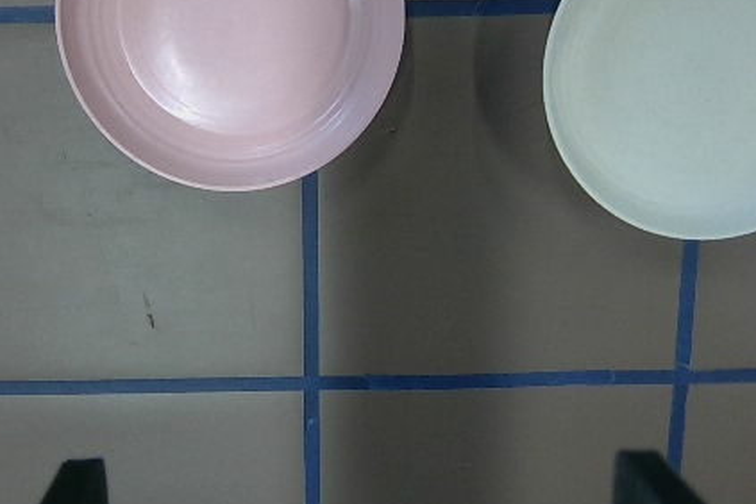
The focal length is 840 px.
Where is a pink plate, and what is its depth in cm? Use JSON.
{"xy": [227, 13], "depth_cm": 50.1}
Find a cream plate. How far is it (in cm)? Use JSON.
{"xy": [706, 65], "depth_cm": 49.9}
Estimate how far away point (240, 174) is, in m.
0.52
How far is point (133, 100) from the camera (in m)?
0.51
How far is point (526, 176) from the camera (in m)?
0.52
